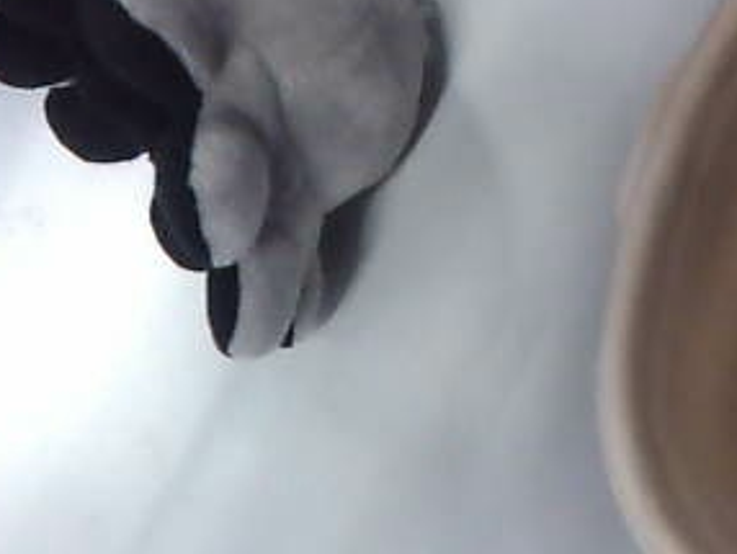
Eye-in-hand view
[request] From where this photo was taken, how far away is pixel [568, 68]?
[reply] 21.6 cm.
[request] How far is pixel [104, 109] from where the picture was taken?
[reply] 18.6 cm.
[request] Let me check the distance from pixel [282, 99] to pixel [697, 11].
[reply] 7.7 cm.
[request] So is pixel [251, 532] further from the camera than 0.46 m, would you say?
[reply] No.
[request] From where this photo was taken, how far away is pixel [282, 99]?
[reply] 18.7 cm.
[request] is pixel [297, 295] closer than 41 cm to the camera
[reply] Yes.
